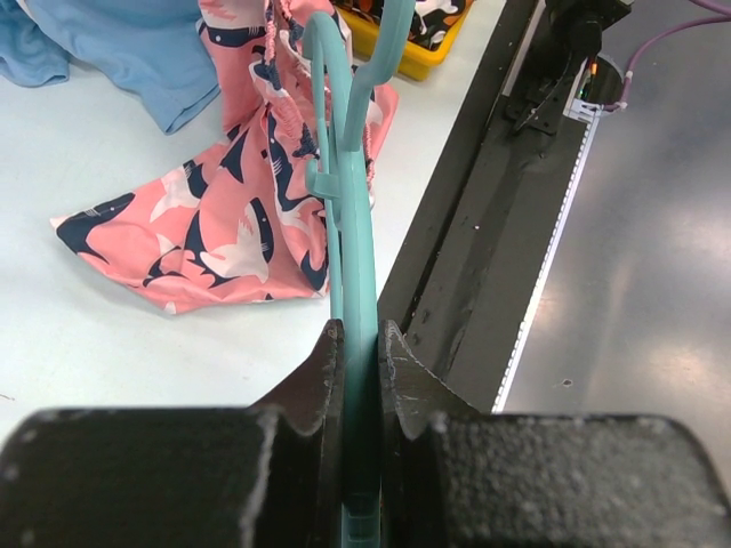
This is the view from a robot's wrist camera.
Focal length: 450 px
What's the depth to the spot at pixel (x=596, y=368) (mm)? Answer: 499 millimetres
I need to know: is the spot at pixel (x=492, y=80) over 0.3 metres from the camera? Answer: yep
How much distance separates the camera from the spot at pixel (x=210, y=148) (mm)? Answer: 526 millimetres
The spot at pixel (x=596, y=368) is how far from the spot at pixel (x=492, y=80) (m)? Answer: 0.383 metres
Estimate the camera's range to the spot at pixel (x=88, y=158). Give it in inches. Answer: 20.3 inches
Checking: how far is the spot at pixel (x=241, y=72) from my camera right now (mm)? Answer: 427 millimetres
